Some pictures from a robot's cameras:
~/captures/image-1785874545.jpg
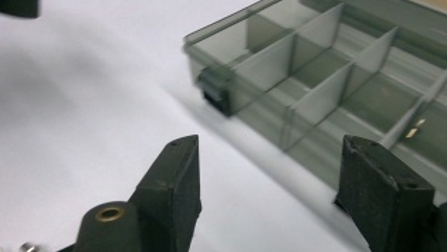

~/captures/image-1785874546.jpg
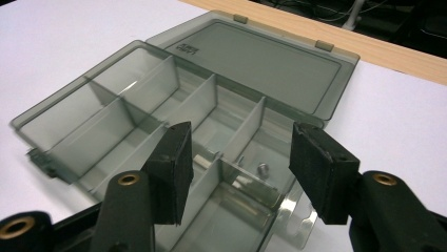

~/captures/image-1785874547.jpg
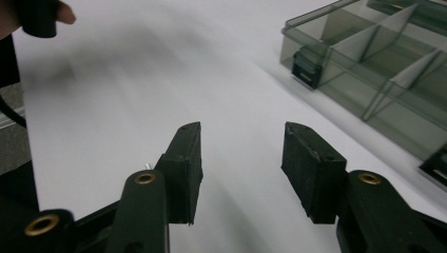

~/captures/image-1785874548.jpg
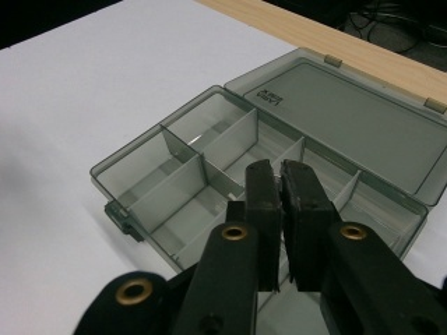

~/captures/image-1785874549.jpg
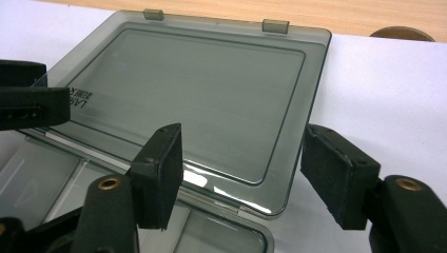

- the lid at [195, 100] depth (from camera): 0.16 meters
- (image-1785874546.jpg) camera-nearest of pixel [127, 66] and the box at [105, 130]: the box at [105, 130]
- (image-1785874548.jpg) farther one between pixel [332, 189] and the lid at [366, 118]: the lid at [366, 118]
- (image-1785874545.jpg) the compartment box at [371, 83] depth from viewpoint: 0.19 meters
